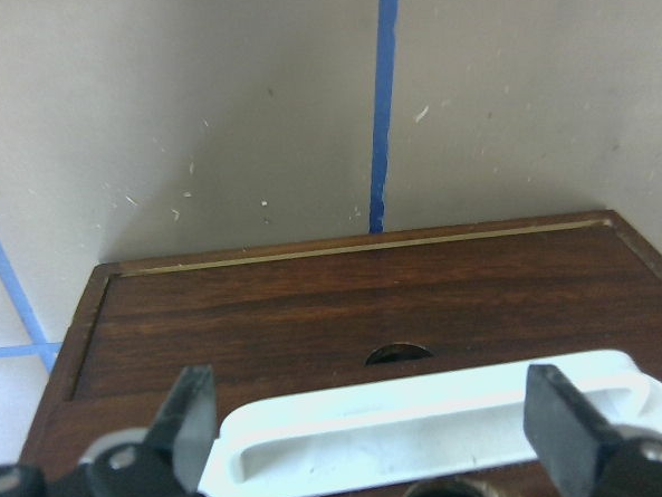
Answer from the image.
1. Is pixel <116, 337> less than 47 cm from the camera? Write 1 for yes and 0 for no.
1
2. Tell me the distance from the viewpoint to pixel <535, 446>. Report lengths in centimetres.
13.8
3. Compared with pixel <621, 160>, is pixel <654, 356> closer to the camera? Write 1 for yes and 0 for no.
1
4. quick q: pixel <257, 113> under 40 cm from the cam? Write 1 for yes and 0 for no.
1
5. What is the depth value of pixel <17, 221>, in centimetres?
31.1
